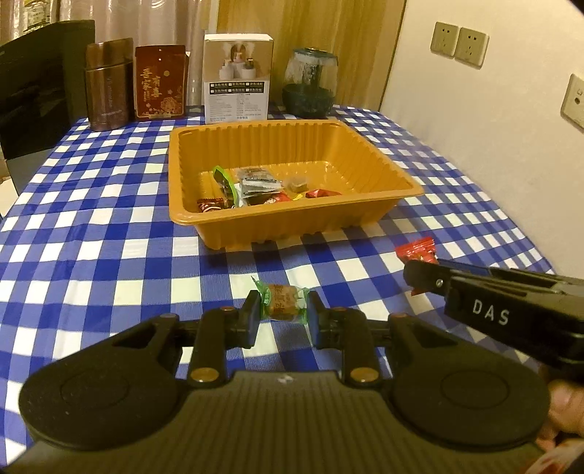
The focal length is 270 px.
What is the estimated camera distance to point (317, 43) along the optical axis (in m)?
0.581

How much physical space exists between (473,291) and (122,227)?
32.2 cm

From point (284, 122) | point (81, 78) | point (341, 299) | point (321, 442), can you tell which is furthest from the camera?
point (81, 78)

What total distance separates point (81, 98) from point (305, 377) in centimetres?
90.7

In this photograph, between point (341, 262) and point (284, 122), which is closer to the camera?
point (341, 262)

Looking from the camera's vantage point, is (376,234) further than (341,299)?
Yes

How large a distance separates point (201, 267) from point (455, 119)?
62.4 cm

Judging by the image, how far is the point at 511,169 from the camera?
1.297ft

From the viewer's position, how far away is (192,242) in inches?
10.80

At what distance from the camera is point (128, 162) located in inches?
14.77

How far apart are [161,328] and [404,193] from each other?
0.272 meters

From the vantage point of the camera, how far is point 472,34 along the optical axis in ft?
1.247

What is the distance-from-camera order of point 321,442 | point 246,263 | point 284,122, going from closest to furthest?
point 321,442 < point 246,263 < point 284,122

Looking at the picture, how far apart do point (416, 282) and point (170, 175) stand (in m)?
0.238

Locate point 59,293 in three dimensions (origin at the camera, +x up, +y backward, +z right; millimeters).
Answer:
(-61, -190, -217)

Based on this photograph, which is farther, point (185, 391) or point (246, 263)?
point (246, 263)

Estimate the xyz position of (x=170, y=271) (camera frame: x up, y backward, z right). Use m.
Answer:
(-0.039, -0.243, -0.109)

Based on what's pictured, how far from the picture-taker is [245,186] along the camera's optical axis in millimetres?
293

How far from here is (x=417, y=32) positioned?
534mm

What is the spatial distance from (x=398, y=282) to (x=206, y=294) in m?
0.193

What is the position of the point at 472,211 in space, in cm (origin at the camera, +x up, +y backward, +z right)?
(3.3, -40.5, 33.6)

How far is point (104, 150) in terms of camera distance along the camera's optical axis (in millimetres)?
398

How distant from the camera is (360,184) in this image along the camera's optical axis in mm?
378
